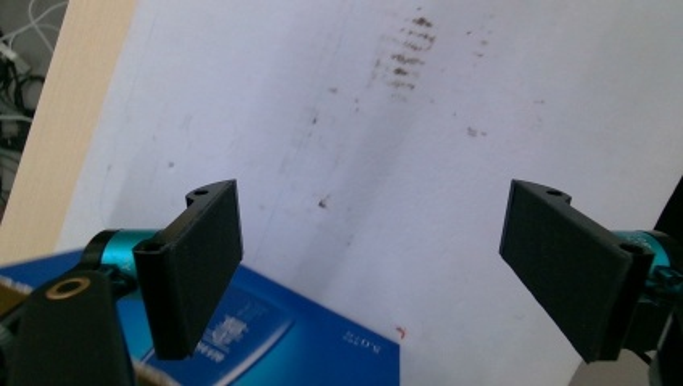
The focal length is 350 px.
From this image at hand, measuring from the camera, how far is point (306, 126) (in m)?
0.318

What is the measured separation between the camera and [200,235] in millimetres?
82

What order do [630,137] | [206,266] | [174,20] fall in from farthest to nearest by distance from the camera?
[174,20]
[630,137]
[206,266]

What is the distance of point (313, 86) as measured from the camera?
31.5 cm

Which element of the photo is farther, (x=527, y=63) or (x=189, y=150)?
(x=189, y=150)

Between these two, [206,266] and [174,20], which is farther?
[174,20]

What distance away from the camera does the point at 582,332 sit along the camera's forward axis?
0.077m

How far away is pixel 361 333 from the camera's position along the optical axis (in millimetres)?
307

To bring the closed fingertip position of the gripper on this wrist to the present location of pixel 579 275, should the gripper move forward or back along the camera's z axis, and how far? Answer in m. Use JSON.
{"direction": "back", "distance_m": 0.036}

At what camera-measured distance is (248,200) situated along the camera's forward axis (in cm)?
33.1

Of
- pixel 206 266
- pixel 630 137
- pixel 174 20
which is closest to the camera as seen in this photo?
pixel 206 266

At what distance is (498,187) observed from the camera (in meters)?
0.297

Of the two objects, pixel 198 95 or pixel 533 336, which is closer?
pixel 533 336

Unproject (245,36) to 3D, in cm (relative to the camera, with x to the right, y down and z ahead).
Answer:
(-8.9, -14.5, 32.1)

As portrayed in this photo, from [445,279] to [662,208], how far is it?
0.182 meters

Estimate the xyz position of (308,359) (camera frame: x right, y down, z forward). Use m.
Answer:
(-0.024, 0.118, 0.246)

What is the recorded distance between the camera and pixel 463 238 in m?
0.304

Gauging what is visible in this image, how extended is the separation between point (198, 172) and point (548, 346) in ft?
1.158

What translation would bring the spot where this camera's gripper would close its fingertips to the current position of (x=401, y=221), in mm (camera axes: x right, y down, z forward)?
(44, 17, 197)

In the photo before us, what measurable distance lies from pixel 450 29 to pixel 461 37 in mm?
12

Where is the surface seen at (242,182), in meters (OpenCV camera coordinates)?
(-0.094, -0.010, 0.331)

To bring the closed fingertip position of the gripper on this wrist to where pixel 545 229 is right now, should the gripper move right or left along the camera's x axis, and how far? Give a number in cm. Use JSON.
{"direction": "right", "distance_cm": 4.3}

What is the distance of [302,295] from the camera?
32.8 cm

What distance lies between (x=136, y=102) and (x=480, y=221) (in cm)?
34.4

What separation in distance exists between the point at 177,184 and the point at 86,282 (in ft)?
0.980

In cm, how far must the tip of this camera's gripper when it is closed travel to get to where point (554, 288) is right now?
5.4

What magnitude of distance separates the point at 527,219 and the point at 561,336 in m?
0.269
